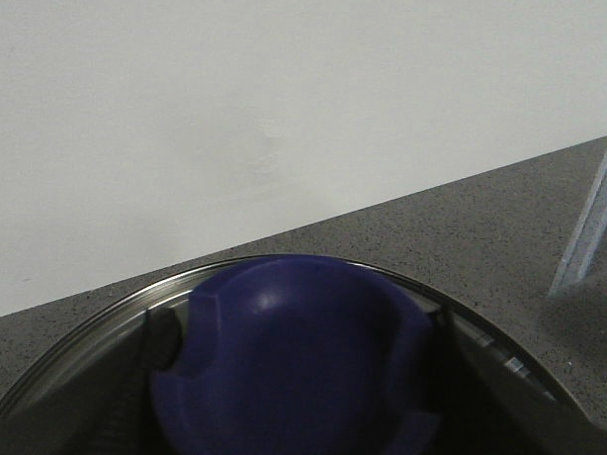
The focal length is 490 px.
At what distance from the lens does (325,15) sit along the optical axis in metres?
0.360

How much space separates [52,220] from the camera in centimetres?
34.0

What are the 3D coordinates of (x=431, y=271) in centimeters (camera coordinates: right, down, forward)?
(10.5, 3.6, 40.4)

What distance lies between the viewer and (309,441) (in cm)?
10.2

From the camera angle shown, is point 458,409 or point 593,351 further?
point 593,351

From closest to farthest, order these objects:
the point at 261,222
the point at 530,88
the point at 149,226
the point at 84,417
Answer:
1. the point at 84,417
2. the point at 149,226
3. the point at 261,222
4. the point at 530,88

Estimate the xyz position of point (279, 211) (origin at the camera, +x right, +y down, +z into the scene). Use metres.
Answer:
(-0.022, -0.015, 0.433)

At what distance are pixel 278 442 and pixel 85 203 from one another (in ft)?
0.955

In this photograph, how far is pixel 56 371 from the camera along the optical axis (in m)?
0.151

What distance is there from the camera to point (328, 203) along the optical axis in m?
0.456

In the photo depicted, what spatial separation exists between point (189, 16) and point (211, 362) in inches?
10.74

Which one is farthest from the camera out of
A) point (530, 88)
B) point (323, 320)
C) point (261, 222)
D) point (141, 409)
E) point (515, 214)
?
point (530, 88)

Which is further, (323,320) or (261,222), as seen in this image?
(261,222)

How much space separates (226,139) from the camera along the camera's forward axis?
37.2cm

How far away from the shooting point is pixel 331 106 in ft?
1.321

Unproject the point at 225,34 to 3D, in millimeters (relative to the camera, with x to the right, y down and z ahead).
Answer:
(-53, -133, 331)

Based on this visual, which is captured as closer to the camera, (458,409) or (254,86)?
(458,409)

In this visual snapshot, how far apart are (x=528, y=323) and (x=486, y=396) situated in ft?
1.015

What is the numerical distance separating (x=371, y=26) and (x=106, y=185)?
236 millimetres

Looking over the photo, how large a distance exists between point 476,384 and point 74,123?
301 millimetres

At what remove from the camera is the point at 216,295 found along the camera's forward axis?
0.111m

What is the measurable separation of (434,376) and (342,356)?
0.068 feet

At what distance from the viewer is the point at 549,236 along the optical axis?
0.447 metres
